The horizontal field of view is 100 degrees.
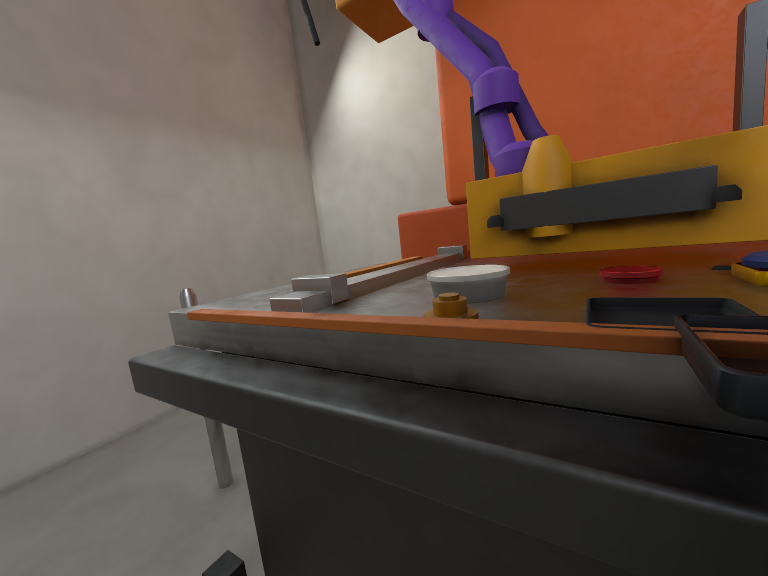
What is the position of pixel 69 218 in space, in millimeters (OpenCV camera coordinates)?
(-1610, -356, 1661)

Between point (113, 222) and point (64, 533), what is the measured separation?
1.452 metres

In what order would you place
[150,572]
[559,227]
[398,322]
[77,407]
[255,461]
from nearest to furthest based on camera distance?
1. [398,322]
2. [559,227]
3. [255,461]
4. [150,572]
5. [77,407]

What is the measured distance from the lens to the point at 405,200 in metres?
2.653

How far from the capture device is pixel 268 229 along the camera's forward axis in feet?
8.829

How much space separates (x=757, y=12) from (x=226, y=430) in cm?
230.9

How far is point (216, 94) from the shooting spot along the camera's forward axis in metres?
2.329

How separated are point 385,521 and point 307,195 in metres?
2.919

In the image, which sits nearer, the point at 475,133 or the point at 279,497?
the point at 279,497

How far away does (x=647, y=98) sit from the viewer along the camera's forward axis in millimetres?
1099

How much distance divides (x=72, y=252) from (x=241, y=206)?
3.475ft

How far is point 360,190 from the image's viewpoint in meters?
2.863

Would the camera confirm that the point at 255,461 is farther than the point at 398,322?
Yes

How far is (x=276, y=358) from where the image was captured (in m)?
0.575

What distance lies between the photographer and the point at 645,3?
105.9 cm

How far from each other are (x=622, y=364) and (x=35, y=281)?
2.273m

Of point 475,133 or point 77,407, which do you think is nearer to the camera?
point 475,133

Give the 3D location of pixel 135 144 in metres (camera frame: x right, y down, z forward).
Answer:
(-1.461, -0.844, 1.908)

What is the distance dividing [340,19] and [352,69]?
0.404 m

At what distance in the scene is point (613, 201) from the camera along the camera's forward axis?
1.966 feet

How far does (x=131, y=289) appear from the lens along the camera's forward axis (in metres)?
1.881

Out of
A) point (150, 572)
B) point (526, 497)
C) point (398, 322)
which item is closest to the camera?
point (526, 497)

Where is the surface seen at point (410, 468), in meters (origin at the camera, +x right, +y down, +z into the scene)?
(0.028, 0.187, 0.337)
